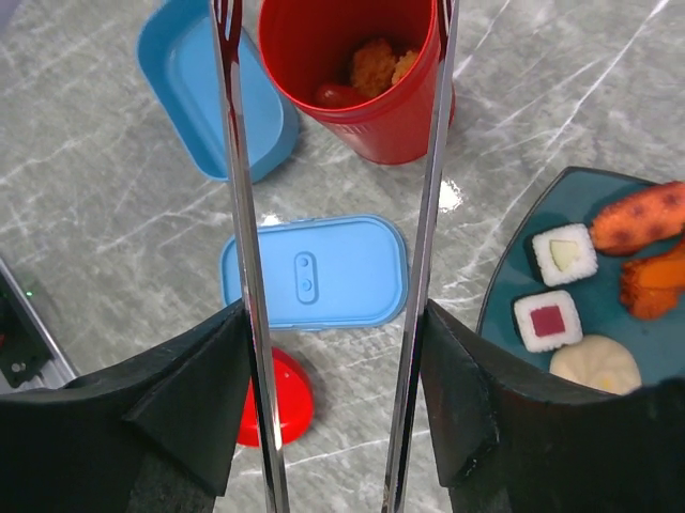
Question: What's the depth to pixel x=181, y=221? Use inches. A rough figure will do.
Answer: 18

Question: I need to know if pixel x=499, y=103 is closer than 28 in to the camera. (yes/no)
Answer: Yes.

Question: distance pixel x=613, y=28 and pixel x=480, y=171
Use inches. A rough figure will do.
Answer: 6

Question: Quick one: depth of pixel x=468, y=493? Use inches. A rough figure will do.
Answer: 3

Question: Depth reading at pixel x=66, y=84? Use inches. A rough figure will do.
Answer: 19

Question: Which one is less deep in the scene, pixel x=480, y=171 or pixel x=568, y=323?
Answer: pixel x=568, y=323

Question: At what distance from the camera does pixel x=613, y=28 appear? Use inches. A rough figure will do.
Answer: 13

